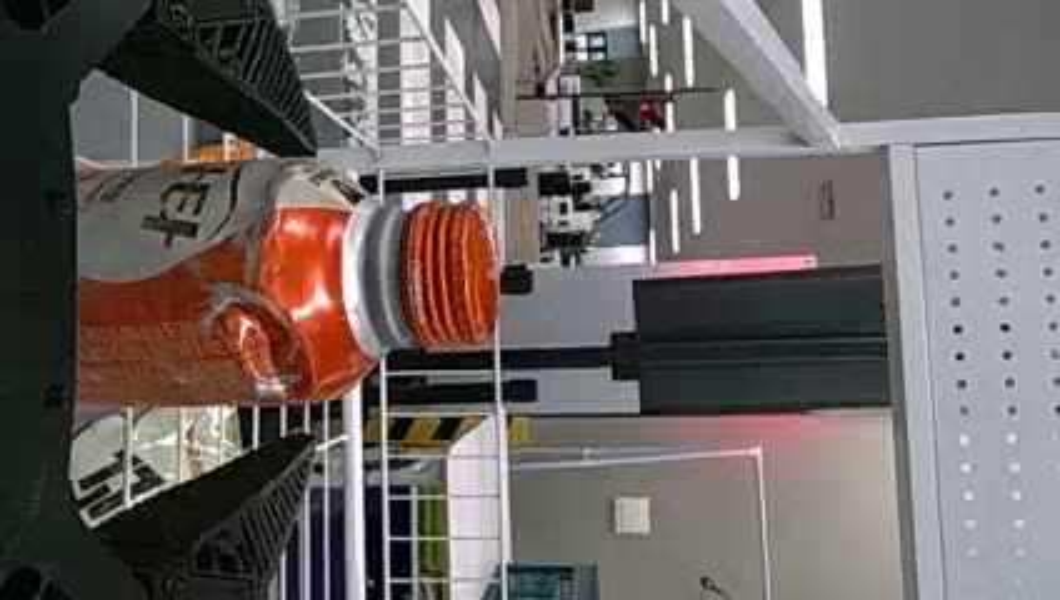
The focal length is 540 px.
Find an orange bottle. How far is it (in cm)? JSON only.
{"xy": [263, 278], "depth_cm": 11.5}
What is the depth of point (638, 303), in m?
1.305
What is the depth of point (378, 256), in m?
0.127
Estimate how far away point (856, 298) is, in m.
1.222
